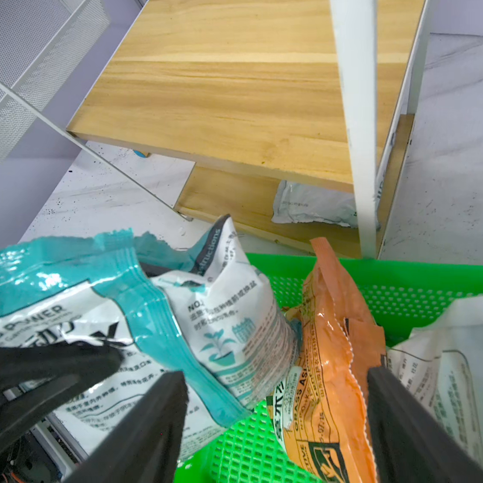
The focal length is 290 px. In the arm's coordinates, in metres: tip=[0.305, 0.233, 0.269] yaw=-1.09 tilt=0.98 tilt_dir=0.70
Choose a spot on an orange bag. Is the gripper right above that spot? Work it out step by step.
Orange bag: at (332, 369)
Spot straight below the gripper: (321, 384)
Offset right in the picture: about 0.008 m
Offset up in the picture: about 0.008 m
Picture right, in the arm's axes = (cos(yaw), sin(yaw)) = (cos(-1.09), sin(-1.09)) = (0.462, -0.887)
Picture up, in the arm's axes = (-sin(yaw), cos(yaw)) = (0.887, 0.462)
Move = offset right * picture right + offset up * picture up = 0.008 * (0.462, -0.887) + 0.008 * (0.887, 0.462) = (0.011, -0.003) m
Target = tip + move = (0.305, 0.233) + (0.011, -0.003) = (0.316, 0.230) m
Distance to move = sqrt(0.011^2 + (-0.003)^2) = 0.011 m
Lined up (within 0.02 m)? 0.011 < 0.02, so yes
